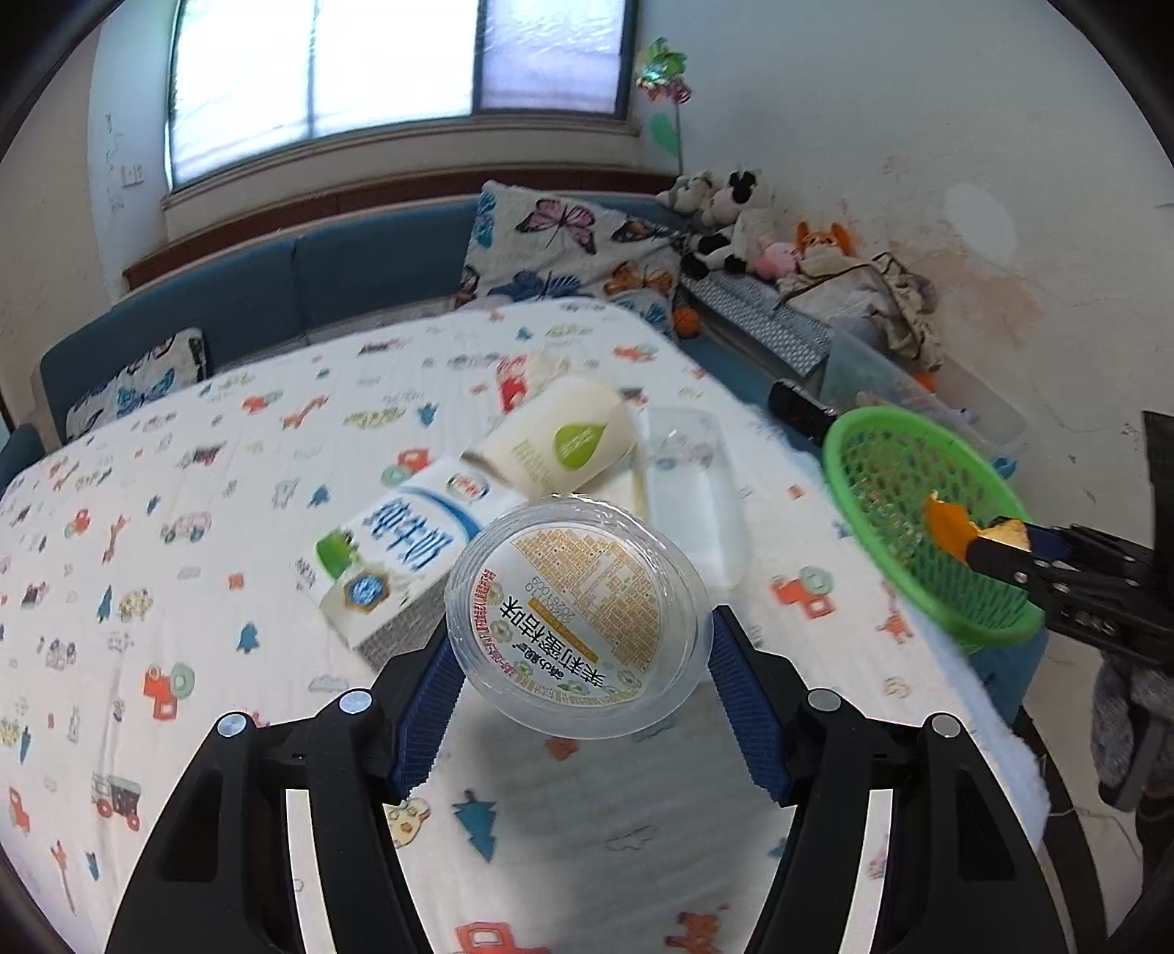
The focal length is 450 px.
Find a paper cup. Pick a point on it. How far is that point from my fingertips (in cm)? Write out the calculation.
Where the fingertips would meet: pixel (584, 617), depth ≈ 13.1 cm
Paper cup: pixel (562, 445), depth ≈ 23.3 cm
Forward = object depth - fingertip depth = 23.3 - 13.1 = 10.2 cm
Right of the fingertips ≈ -1.2 cm
Down from the fingertips ≈ -6.3 cm
Straight-line distance = √(forward² + right² + down²) = √(10.2² + (-1.2)² + (-6.3)²) = 12.0 cm
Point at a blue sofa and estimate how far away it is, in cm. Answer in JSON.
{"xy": [294, 287], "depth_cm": 89.9}
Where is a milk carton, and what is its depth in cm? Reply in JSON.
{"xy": [397, 562], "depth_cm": 18.1}
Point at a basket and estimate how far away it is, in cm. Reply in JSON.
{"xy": [866, 456], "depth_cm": 40.7}
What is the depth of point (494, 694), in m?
0.094
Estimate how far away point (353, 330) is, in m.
1.029
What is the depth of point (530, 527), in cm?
11.6
